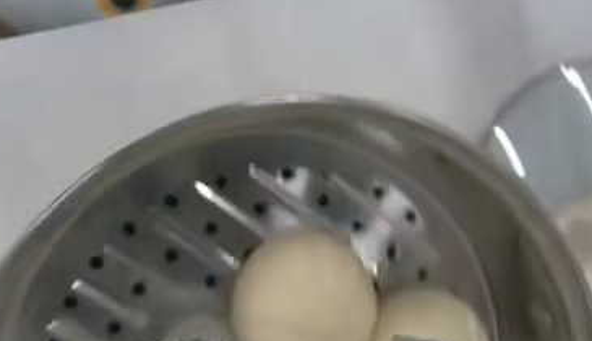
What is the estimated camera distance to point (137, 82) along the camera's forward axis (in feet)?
1.325

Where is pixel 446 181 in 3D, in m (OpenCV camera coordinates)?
(0.079, 0.006, 0.288)

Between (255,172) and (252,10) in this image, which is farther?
(252,10)

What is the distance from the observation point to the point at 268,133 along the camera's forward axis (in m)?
0.279

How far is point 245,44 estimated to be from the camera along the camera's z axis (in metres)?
0.430

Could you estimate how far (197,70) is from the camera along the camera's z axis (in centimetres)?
41.7

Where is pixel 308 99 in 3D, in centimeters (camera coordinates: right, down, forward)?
(0.5, -2.7, 21.1)

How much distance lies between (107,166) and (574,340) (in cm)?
22.9

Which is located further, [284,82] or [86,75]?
[284,82]

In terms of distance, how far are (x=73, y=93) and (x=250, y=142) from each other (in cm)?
18.4

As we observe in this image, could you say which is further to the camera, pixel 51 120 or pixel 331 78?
pixel 331 78

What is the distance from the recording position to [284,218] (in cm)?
28.3

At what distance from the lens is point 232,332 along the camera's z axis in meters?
0.275

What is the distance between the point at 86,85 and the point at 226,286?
0.207m

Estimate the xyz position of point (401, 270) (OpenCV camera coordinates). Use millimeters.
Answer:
(59, 56, 301)

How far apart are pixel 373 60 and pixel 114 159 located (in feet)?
1.005

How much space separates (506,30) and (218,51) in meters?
0.257

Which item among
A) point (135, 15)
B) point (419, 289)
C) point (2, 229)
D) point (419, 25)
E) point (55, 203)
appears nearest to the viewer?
point (55, 203)

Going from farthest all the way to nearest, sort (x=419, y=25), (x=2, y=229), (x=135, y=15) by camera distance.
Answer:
1. (x=419, y=25)
2. (x=135, y=15)
3. (x=2, y=229)

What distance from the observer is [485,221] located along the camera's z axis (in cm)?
29.0

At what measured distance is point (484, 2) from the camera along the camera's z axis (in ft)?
1.609

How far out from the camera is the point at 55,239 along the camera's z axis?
241 millimetres

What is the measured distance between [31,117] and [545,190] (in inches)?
17.08
